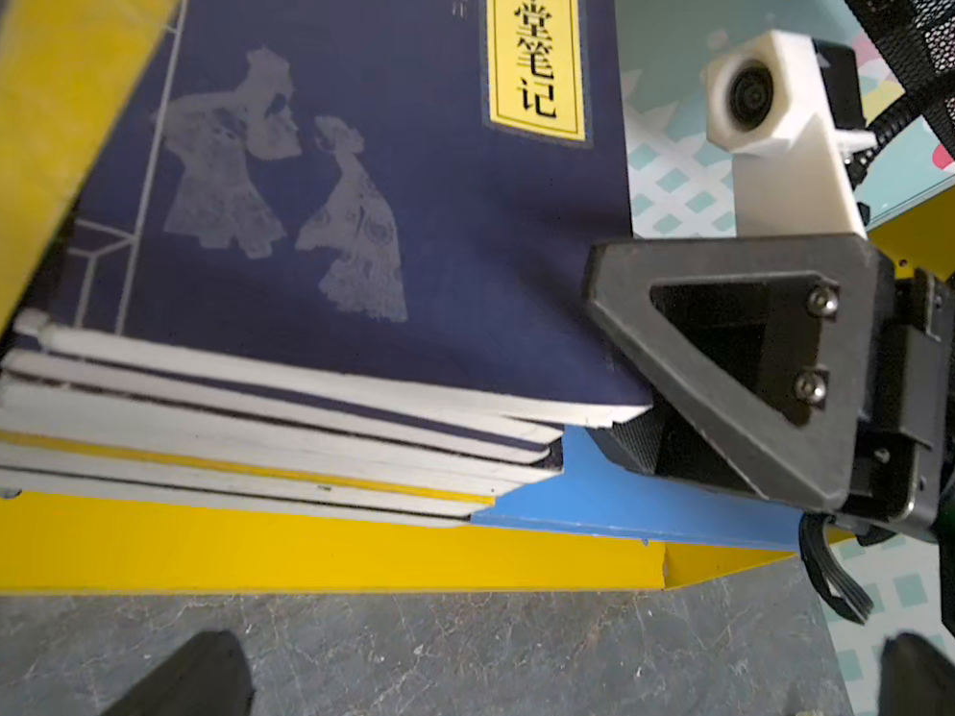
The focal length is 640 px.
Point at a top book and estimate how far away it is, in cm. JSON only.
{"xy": [355, 188], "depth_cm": 15.2}
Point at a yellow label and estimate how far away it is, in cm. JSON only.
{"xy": [535, 24], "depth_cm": 20.3}
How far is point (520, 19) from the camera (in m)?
0.201
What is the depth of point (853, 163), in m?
0.216
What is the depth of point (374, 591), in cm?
35.9
